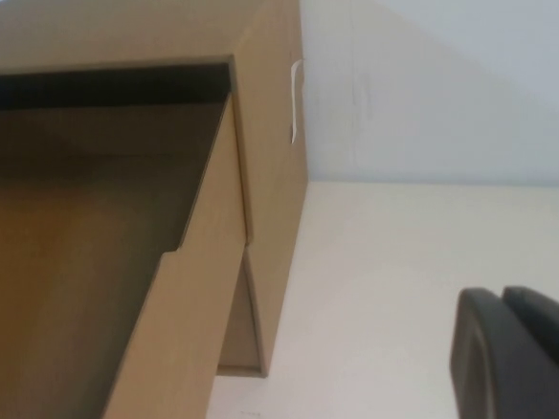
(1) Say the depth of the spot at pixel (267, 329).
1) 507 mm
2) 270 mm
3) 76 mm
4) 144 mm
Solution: 1) 507 mm
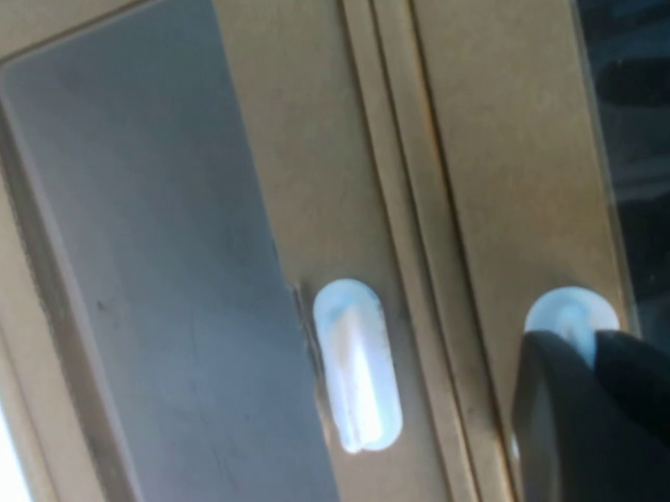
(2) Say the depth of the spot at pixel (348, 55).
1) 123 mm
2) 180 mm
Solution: 1) 123 mm
